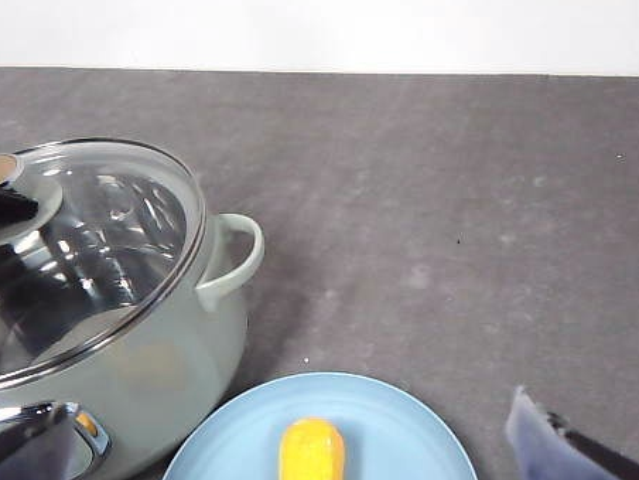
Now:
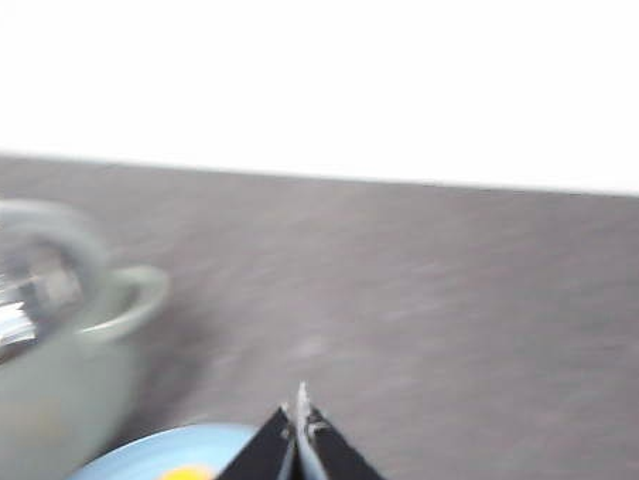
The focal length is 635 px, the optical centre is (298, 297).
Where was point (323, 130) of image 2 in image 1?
[413, 21]
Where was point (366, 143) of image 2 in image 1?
[463, 33]
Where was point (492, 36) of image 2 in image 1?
out of view
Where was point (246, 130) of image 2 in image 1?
[326, 26]
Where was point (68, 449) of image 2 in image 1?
[188, 402]
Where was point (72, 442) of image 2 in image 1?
[192, 395]
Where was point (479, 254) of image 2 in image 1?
[601, 161]
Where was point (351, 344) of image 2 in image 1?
[462, 274]
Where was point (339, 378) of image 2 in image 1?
[453, 313]
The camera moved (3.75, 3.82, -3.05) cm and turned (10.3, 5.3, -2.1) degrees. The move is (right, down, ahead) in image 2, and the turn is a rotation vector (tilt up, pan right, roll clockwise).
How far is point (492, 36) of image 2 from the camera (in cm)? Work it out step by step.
Same point in image 1: out of view, so can't triangulate
Depth by eye ≈ 68.1 cm
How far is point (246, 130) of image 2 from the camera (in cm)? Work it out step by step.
Same point in image 1: (326, 26)
Lens distortion: small
With the camera's turn undone = (326, 26) rotated by (-10.3, -5.3, 2.1) degrees = (274, 153)
Shift in x = 274 − 246 = 28 px
Pixels from centre = 274 − 298 = -24 px
Depth = (focal length × move right − pixels from centre × move ahead) ÷ shift = (635 × 3.75 − (-24) × (-3.05)) ÷ 28 = (2381.25 − 73.2) ÷ 28 = 2308.05 ÷ 28 = 82.4 cm
